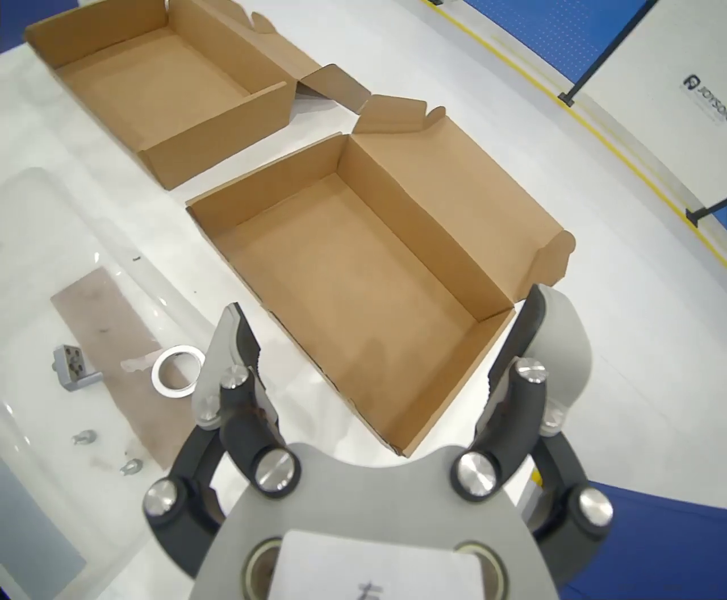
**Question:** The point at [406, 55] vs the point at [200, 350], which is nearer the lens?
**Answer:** The point at [200, 350].

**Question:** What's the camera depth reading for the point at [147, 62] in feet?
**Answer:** 1.3 feet.

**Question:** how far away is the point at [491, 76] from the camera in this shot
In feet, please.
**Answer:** 6.9 feet.

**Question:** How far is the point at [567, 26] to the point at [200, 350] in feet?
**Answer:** 10.3 feet.

